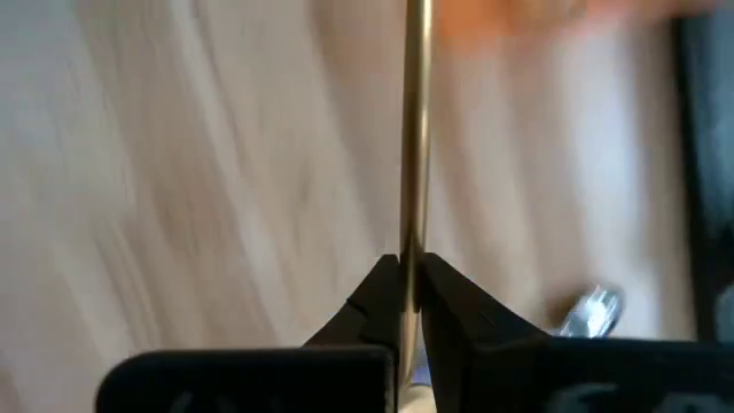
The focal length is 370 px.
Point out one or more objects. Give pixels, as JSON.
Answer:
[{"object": "gold spoon", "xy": [414, 138]}]

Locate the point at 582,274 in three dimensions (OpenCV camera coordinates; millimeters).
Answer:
(124, 40, 222)

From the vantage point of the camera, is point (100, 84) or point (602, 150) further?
point (602, 150)

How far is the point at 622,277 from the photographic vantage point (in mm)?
228

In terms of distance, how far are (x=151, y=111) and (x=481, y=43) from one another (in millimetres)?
159

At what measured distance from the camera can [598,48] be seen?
200 millimetres

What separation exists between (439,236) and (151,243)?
14.1 cm

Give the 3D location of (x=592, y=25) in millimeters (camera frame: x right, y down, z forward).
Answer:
(116, -97, 197)

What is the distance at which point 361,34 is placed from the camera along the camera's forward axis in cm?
17.5

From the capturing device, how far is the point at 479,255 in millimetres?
206

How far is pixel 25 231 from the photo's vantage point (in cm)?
16.0

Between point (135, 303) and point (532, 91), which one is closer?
point (135, 303)

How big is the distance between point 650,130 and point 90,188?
293 mm

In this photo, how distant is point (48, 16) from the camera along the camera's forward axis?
0.149 metres

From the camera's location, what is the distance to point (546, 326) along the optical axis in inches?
8.76

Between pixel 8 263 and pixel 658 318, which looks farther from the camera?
pixel 658 318

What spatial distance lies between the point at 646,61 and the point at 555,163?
0.077 meters

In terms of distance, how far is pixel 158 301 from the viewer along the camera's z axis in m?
0.176
